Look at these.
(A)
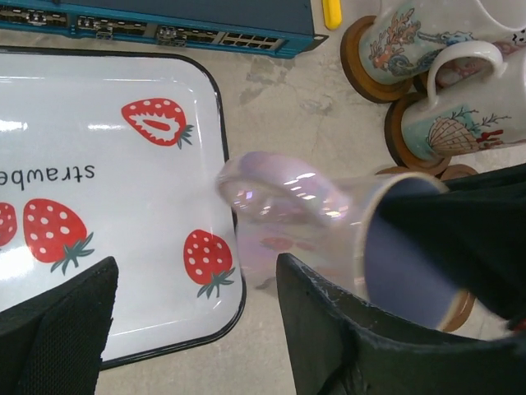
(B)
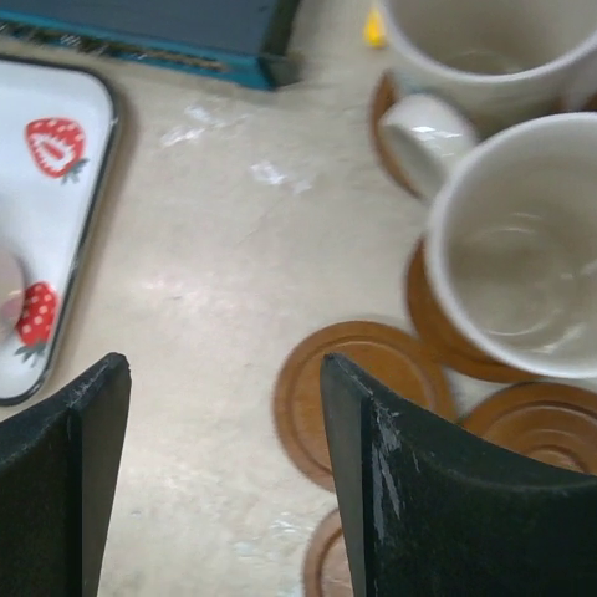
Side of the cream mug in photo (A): right.
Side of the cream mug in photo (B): right.
